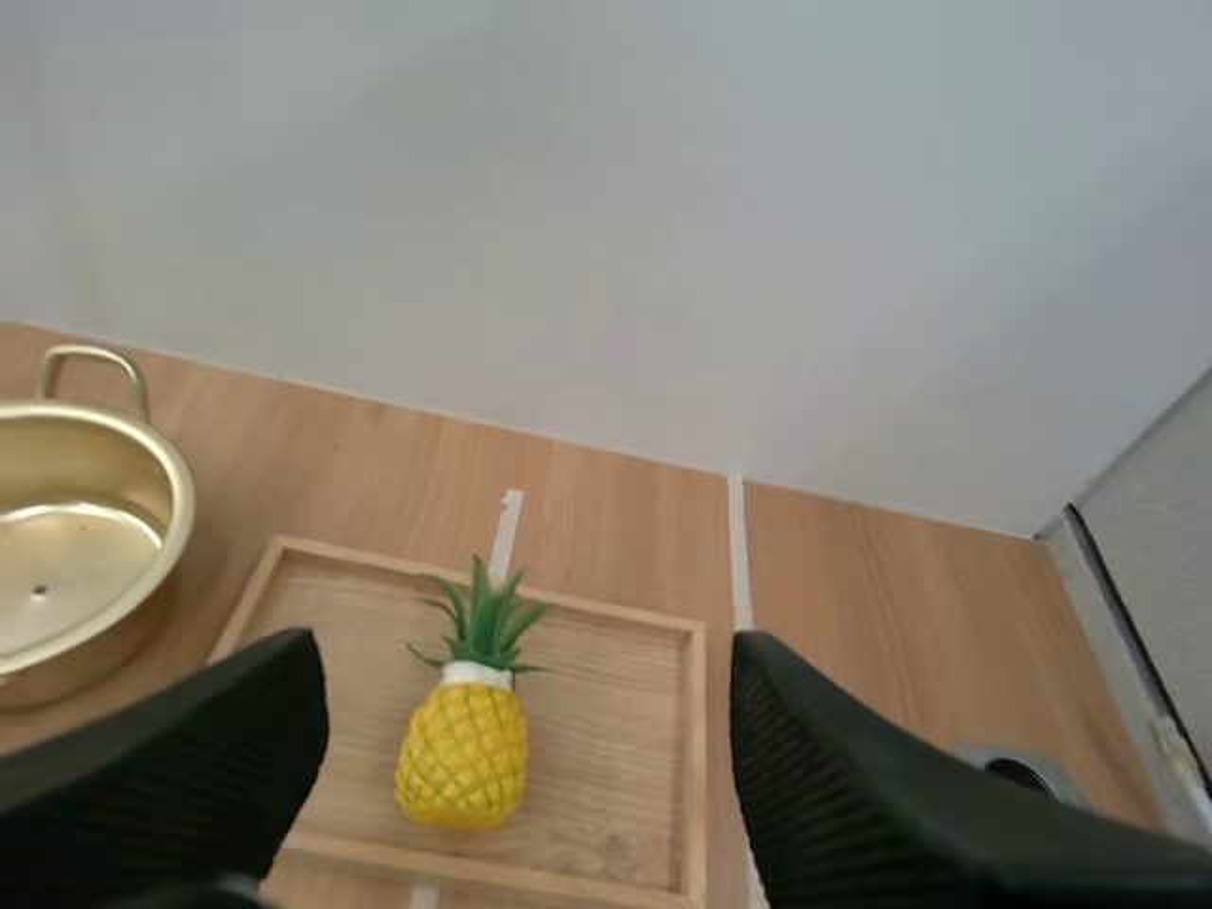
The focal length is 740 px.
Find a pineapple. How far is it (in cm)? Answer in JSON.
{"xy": [461, 771], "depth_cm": 32.0}
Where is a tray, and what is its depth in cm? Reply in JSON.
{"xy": [608, 828], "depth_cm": 36.9}
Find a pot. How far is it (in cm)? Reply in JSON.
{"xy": [95, 487], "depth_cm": 42.1}
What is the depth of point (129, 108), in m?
0.40
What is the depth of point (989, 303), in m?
0.45
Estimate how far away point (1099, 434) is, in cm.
51.5
